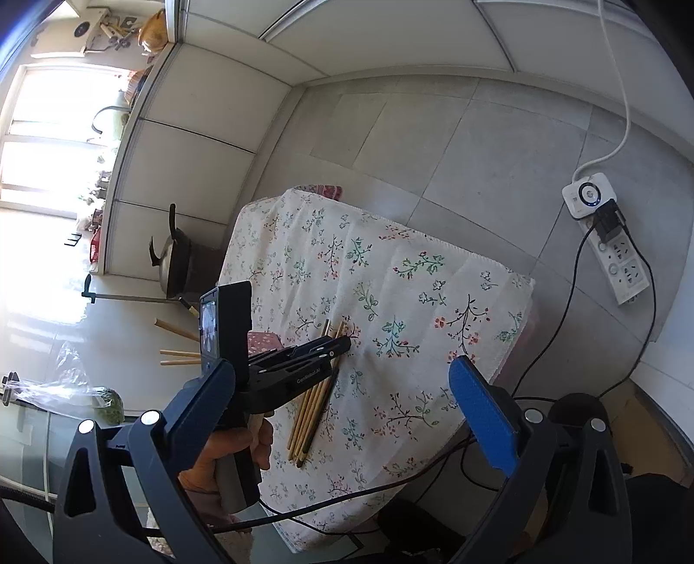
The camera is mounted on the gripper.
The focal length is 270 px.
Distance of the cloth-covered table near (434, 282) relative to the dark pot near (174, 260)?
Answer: 1060 millimetres
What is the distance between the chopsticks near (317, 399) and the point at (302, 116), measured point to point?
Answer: 1220 millimetres
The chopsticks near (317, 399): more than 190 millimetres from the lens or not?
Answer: yes
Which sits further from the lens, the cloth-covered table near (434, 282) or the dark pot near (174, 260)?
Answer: the dark pot
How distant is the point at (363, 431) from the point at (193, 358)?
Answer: 303 millimetres
